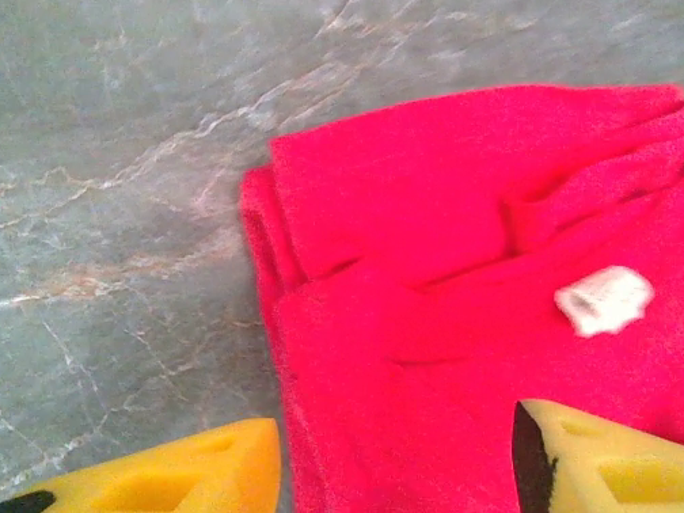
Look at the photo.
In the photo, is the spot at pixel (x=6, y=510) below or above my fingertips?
below
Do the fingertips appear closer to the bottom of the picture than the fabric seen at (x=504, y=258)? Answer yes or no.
yes
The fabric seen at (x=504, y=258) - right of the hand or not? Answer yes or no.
yes
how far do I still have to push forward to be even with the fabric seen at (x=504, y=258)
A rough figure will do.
0.10m
